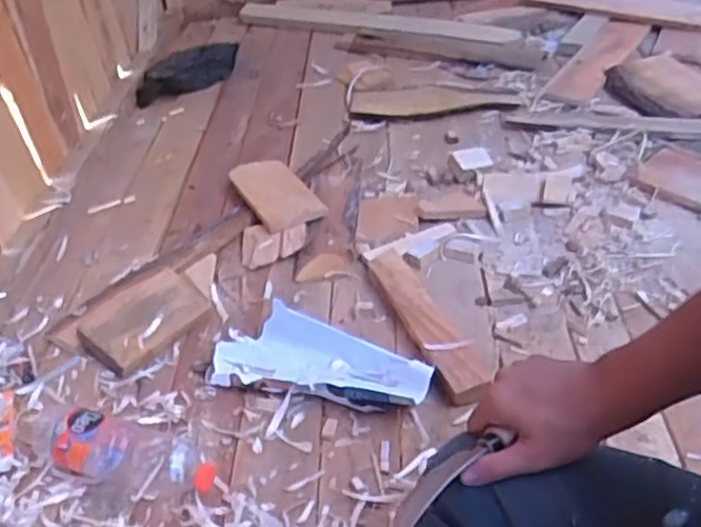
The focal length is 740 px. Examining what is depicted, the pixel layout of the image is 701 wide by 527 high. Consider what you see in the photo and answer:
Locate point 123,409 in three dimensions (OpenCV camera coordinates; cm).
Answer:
(-26.5, 17.0, 85.9)

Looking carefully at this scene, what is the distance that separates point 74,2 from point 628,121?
108.9 centimetres

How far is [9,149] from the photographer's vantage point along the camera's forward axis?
1172 mm

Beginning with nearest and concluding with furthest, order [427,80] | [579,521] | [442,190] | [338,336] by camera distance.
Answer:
[579,521], [338,336], [442,190], [427,80]

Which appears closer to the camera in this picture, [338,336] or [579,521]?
[579,521]

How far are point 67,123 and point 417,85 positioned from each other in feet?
2.304

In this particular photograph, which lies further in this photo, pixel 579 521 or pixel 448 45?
pixel 448 45

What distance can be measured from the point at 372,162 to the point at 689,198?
1.720 feet

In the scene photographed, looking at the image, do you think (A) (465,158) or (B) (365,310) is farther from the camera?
(A) (465,158)

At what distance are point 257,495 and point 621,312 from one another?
1.721 ft

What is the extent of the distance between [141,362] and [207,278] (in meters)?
0.162

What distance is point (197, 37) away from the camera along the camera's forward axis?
1.998m

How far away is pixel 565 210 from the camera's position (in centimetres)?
113.9

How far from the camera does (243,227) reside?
44.83 inches

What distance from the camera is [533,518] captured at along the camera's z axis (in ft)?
1.693

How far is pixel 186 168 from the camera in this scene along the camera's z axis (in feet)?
4.420

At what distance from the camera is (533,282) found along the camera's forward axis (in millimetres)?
1017

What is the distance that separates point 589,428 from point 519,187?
2.303 ft

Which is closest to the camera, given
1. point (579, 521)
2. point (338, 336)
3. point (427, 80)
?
point (579, 521)

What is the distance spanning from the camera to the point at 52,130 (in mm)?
1298

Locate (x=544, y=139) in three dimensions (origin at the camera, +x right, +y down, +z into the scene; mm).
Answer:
(352, -224, 1334)

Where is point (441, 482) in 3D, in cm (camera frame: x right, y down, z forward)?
(6.6, 15.9, 53.7)

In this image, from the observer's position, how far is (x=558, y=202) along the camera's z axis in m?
1.151
